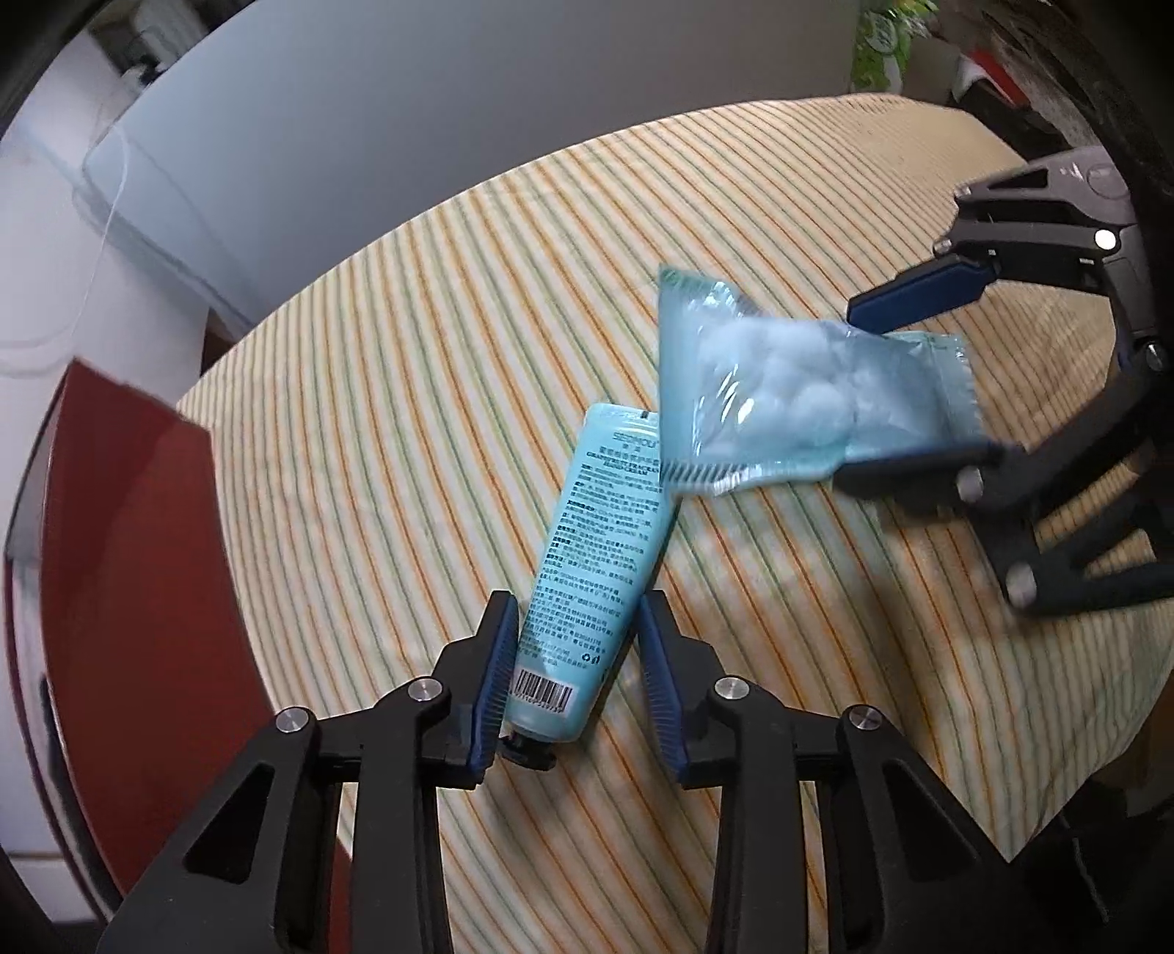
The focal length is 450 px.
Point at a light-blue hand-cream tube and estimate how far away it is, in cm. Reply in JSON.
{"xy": [613, 518], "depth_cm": 11.9}
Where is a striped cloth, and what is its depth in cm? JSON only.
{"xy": [393, 425], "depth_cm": 15.8}
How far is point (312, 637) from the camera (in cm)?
14.3
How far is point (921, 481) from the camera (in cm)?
8.2
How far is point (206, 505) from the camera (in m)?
0.160
